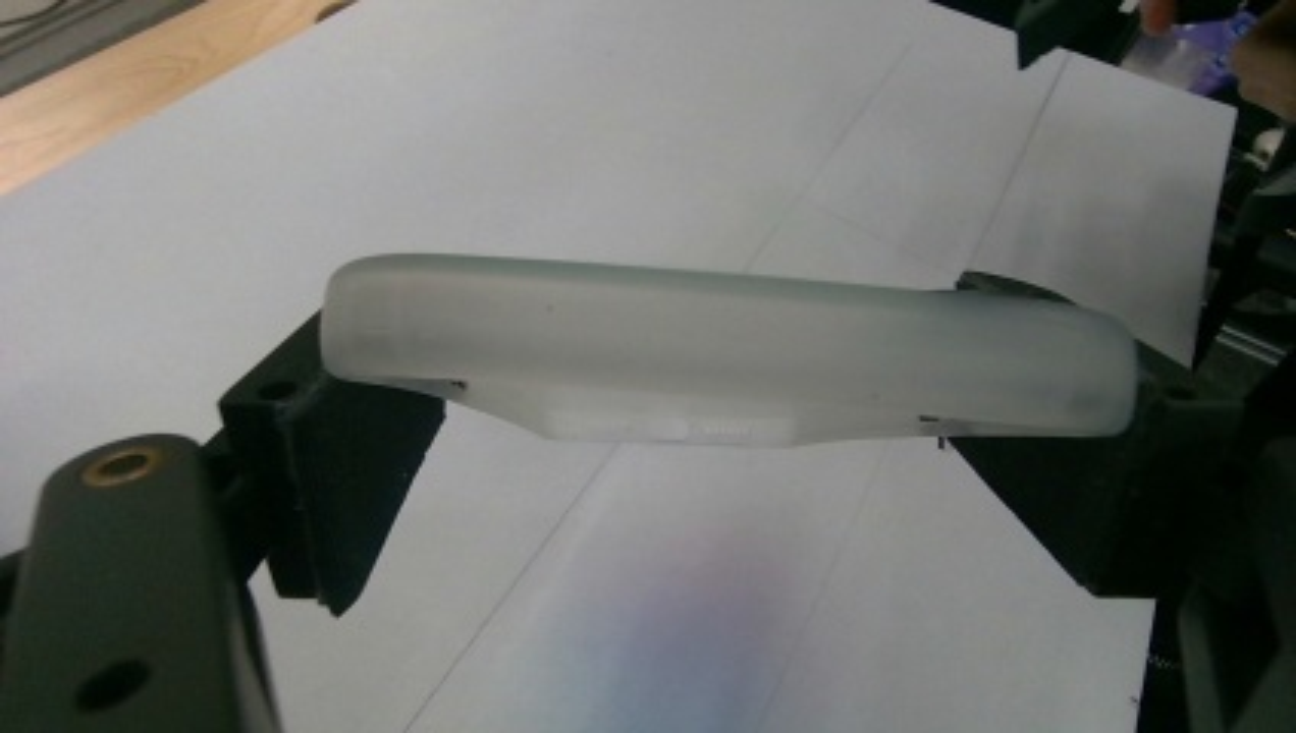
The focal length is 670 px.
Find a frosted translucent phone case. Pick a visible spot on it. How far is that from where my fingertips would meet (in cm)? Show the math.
Where the fingertips would meet: at (677, 338), depth: about 10.8 cm
Frosted translucent phone case: at (600, 352), depth: about 6.5 cm
Forward = object depth - fingertip depth = 6.5 - 10.8 = -4.3 cm
Right of the fingertips: about -0.9 cm
Down from the fingertips: about 0.3 cm
Distance = sqrt(forward^2 + right^2 + down^2) = sqrt((-4.3)^2 + (-0.9)^2 + 0.3^2) = 4.4 cm
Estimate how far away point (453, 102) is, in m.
0.365
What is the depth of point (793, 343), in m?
0.065
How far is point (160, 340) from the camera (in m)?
0.268
